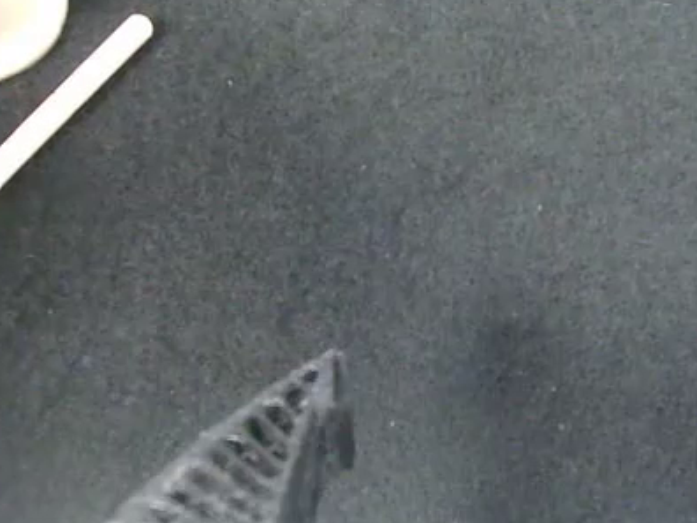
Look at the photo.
<question>Along the viewing direction, how far away is the point at column 535, row 330? Use cm.</question>
<answer>16.5 cm</answer>
<question>Does the gap between the lens and the point at column 43, row 338 exceed 14 cm?</question>
<answer>yes</answer>
<question>The point at column 374, row 212 is how far from the camera? Use cm.</question>
<answer>17.5 cm</answer>
<question>How far does the camera sit from the point at column 550, row 30? Use cm.</question>
<answer>18.0 cm</answer>
<question>Estimate how far the point at column 43, row 338 lies from the point at column 352, row 499 in the physical scene. Use cm.</question>
<answer>7.5 cm</answer>
<question>Not the pixel distance, the real one: how far is the point at column 171, row 427 from the point at column 374, row 212? Use cm.</question>
<answer>6.2 cm</answer>
<question>From this vantage point, how far off is the point at column 18, row 319? Use cm.</question>
<answer>18.0 cm</answer>
